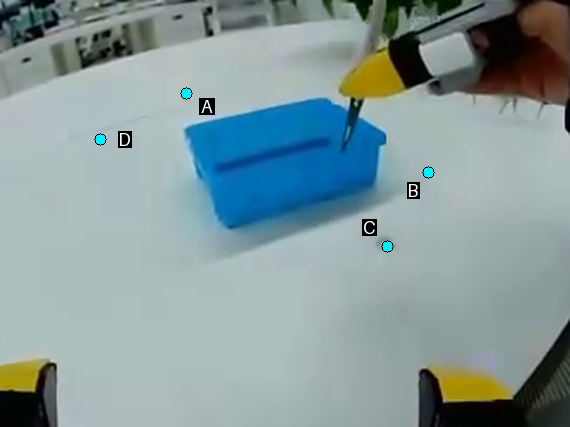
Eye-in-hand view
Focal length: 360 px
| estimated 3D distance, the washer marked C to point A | 0.473m. |
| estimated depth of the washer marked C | 0.283m. |
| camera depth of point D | 0.472m. |
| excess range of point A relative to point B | 0.235m. |
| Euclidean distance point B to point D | 0.440m. |
